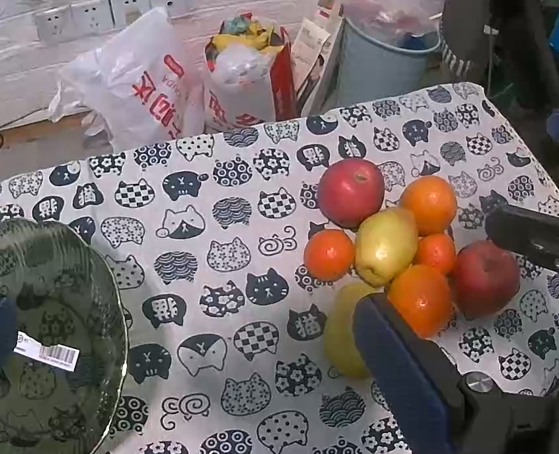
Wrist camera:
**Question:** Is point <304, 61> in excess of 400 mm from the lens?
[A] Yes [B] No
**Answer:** [A] Yes

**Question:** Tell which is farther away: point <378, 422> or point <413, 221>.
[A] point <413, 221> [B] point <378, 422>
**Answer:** [A] point <413, 221>

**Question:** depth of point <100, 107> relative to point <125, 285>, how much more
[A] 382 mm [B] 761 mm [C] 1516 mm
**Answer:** [A] 382 mm

